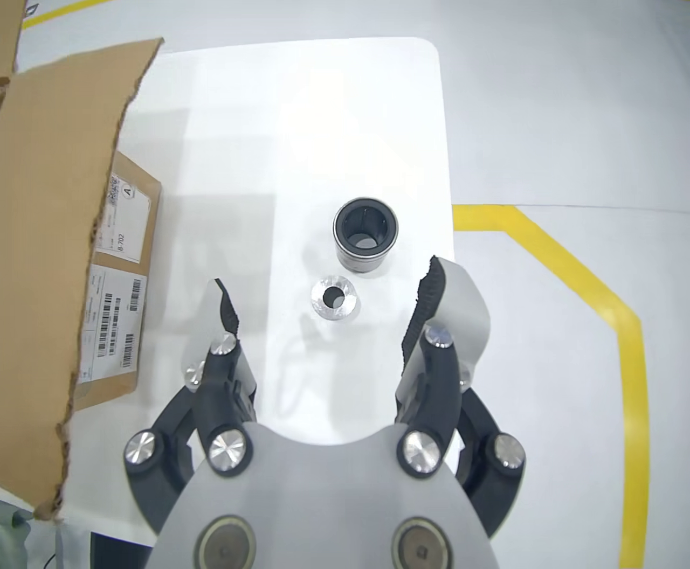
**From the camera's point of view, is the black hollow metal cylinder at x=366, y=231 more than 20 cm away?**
Yes.

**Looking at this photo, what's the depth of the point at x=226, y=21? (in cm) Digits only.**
114.3

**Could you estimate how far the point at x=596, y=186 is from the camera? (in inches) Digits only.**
33.9

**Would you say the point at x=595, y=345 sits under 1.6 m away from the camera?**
Yes.

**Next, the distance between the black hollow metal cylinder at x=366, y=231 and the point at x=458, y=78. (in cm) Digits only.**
115.2

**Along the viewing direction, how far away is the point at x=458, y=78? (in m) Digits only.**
0.987

